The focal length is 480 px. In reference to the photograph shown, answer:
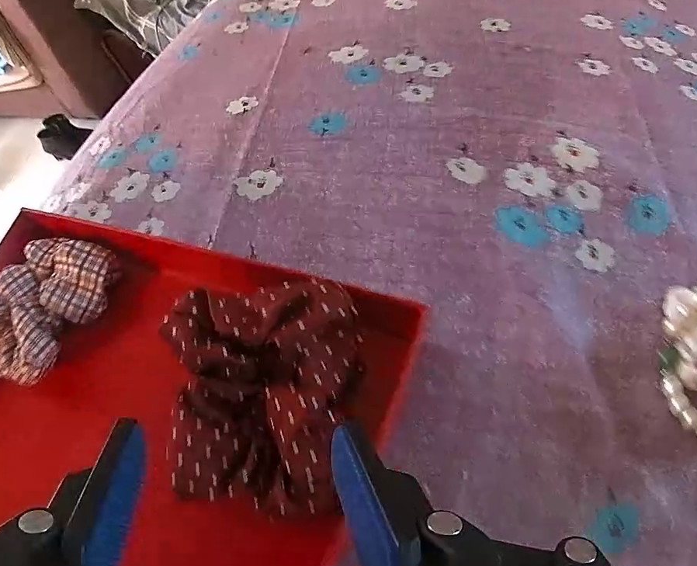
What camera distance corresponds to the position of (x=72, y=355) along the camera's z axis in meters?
0.21

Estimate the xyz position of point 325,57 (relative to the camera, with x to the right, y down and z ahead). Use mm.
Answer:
(-10, -161, 317)

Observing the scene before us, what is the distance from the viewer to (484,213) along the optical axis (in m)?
0.23

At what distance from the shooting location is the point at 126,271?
0.761 feet

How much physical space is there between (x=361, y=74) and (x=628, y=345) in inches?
9.07

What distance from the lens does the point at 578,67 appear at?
0.28 m

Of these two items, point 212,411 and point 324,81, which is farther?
point 324,81

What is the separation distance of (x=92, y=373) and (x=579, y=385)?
22.8cm

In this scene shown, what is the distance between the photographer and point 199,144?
0.29 meters

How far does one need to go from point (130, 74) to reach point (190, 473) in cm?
178.5

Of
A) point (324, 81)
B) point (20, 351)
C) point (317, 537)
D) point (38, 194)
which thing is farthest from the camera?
point (38, 194)

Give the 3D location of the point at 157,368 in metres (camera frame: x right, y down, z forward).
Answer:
(-0.089, 0.040, 0.207)

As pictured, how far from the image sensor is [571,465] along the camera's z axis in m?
0.17

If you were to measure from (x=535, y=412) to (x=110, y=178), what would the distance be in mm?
283

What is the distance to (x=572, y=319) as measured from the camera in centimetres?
19.7

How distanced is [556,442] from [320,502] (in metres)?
0.10

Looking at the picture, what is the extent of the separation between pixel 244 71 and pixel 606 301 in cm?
28.2

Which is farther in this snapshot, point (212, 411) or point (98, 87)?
point (98, 87)

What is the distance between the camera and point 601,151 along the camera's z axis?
0.792 ft

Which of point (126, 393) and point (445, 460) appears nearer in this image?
point (445, 460)

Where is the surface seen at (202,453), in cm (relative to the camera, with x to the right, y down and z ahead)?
(-5.2, 6.3, 16.1)

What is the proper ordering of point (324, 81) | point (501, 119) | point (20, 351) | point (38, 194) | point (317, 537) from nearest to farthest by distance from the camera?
point (317, 537) → point (20, 351) → point (501, 119) → point (324, 81) → point (38, 194)

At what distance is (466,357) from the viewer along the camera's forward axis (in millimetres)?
197
